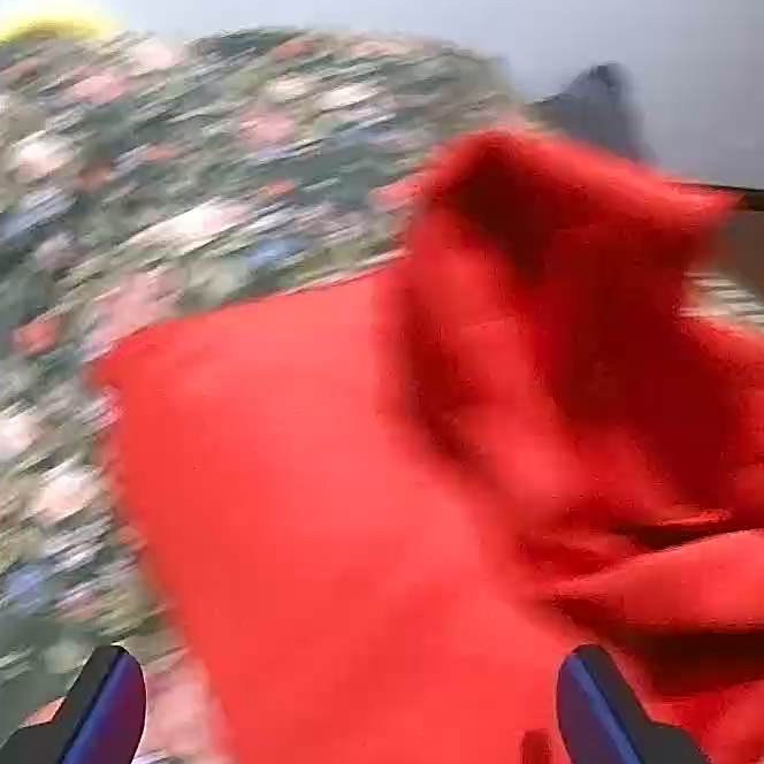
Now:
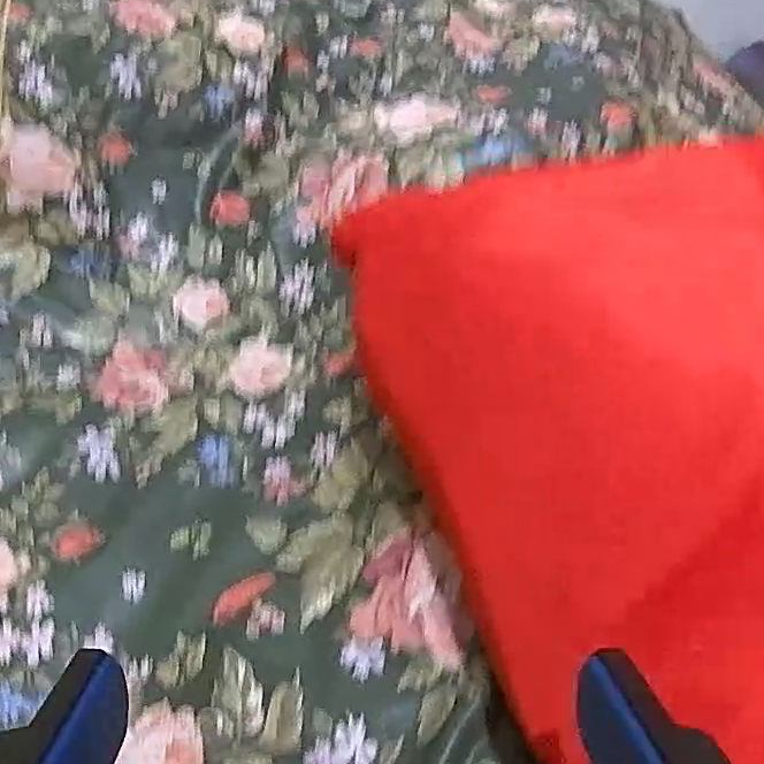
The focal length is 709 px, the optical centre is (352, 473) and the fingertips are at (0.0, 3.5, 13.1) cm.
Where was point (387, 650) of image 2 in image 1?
[169, 759]
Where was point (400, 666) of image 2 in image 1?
out of view
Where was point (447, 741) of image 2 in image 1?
out of view
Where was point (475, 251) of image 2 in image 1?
[193, 390]
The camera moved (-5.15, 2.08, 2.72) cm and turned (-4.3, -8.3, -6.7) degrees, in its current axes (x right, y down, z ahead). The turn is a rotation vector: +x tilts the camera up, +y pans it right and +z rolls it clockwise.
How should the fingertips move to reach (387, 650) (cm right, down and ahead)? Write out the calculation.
In image 1: (169, 759)
Lens distortion: too large to triangulate
Estimated depth ≈ 21.0 cm
Right of the camera ≈ 1.0 cm
Down from the camera ≈ 5.4 cm
Offset = (right, down, depth) − fingertips = (1.0, 5.4, 21.0) − (0.0, 3.5, 13.1) = (1.0, 1.9, 7.9) cm
Between the fingers? no
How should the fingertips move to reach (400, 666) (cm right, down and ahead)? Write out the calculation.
In image 1: out of view, so can't triangulate
Estimated depth ≈ 20.5 cm
Right of the camera = (x − centre x) × depth ÷ focal length = (400 − 352) × 20.5 ÷ 709 = 1.4 cm
Down from the camera = (y − centre y) × depth ÷ focal length = (666 − 473) × 20.5 ÷ 709 = 5.6 cm
Offset = (right, down, depth) − fingertips = (1.4, 5.6, 20.5) − (0.0, 3.5, 13.1) = (1.4, 2.1, 7.4) cm
Between the fingers? no
